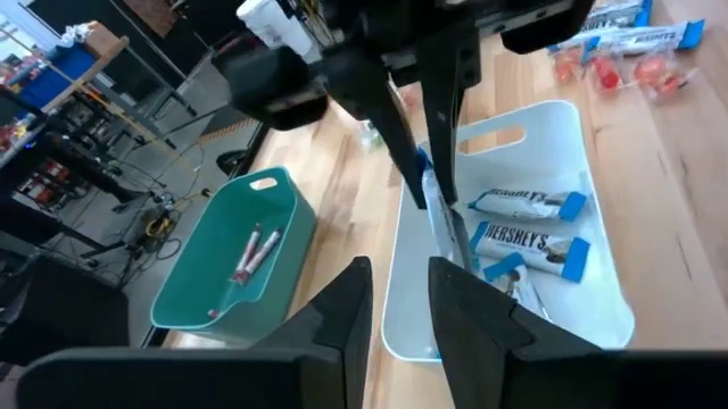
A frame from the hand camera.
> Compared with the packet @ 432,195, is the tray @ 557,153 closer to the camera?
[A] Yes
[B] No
B
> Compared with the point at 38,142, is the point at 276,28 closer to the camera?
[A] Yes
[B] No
B
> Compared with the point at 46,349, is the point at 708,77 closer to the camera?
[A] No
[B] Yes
B
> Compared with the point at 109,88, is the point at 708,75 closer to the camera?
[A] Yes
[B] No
A
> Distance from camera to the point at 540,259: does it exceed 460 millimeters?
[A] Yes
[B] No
B
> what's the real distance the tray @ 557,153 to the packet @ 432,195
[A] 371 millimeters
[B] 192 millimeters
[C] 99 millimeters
B
